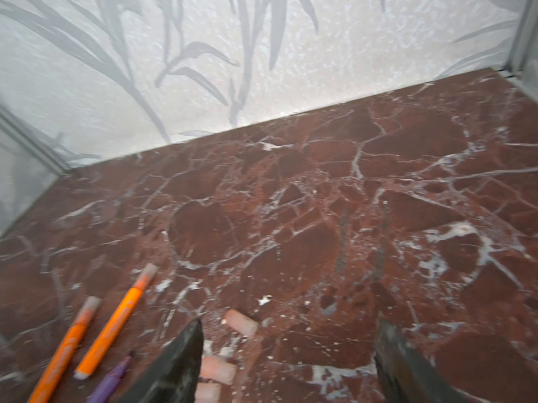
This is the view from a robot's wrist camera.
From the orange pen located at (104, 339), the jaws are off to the right as seen in the photo.
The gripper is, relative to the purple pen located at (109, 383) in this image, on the right.
